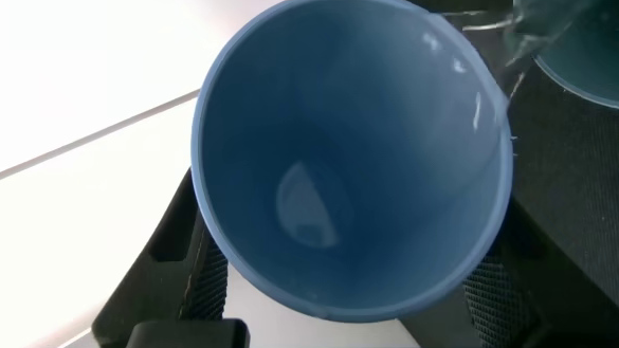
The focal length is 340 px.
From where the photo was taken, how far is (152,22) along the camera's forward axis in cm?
45.0

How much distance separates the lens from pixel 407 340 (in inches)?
23.17

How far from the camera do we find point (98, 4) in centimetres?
42.4

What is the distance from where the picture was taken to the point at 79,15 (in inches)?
16.64

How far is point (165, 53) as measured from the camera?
47.2cm

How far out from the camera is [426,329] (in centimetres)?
50.6

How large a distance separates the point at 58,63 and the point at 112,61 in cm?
6.5

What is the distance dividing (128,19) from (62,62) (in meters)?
0.10

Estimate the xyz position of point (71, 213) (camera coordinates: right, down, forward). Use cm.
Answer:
(-36.9, 6.1, 51.9)

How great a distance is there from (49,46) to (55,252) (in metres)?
0.32

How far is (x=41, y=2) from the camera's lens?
0.41 metres

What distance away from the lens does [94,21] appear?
0.43m

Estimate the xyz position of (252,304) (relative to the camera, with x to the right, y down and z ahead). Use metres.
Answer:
(-0.110, 0.250, 0.655)

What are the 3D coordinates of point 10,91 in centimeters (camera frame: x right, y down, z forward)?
(-39.1, -10.8, 43.4)

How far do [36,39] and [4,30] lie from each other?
3.2cm

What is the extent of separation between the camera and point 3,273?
1.707 ft
